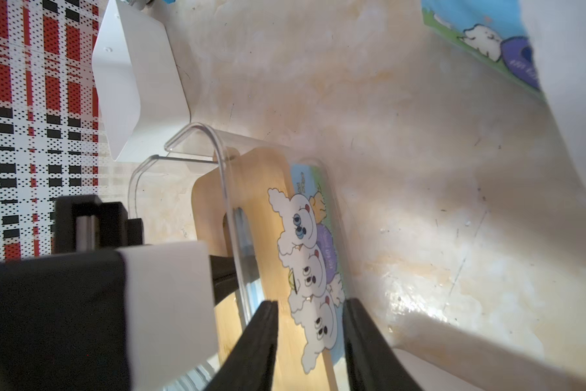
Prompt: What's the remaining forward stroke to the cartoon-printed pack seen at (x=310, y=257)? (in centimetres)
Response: Approx. 4.2 centimetres.

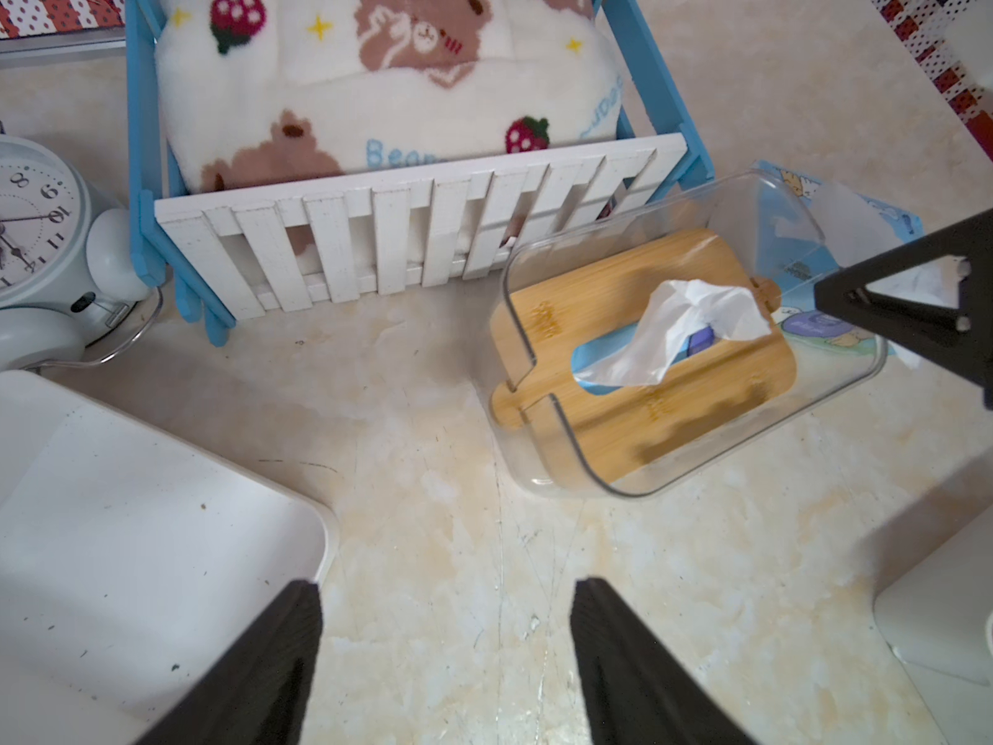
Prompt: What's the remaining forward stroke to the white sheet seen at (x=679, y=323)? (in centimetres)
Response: Approx. 14.4 centimetres.

